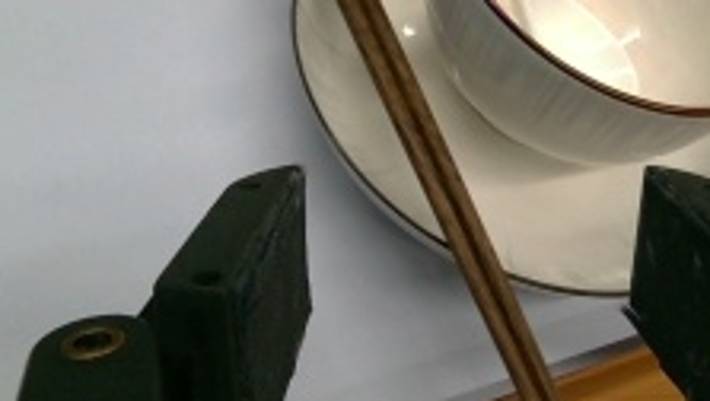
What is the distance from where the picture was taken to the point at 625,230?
0.768ft

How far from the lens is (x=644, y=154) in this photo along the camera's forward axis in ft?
0.648

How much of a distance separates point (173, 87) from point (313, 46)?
0.155 feet

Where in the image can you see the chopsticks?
[440,179]

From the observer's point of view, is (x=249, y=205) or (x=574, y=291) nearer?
(x=249, y=205)

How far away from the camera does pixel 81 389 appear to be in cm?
6.8

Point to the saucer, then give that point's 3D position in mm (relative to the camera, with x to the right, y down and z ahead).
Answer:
(552, 221), at (68, 7, 231)

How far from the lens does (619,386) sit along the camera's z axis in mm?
207

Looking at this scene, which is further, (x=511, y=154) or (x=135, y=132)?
(x=511, y=154)

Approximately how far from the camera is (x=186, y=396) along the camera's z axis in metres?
0.081

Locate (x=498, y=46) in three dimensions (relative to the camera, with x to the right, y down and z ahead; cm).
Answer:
(3.9, -4.2, 18.4)

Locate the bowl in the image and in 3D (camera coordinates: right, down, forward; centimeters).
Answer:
(606, 14), at (9.0, -6.7, 24.1)

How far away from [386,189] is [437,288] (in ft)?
0.115

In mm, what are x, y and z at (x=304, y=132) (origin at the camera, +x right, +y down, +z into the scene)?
(-16, -23, 233)

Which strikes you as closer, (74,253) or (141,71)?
(74,253)

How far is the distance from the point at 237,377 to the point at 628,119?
0.457ft

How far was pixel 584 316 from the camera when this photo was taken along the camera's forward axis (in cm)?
22.3

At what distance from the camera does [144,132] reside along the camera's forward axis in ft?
0.720

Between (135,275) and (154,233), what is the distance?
0.014 m

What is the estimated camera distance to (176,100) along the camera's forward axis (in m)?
0.228
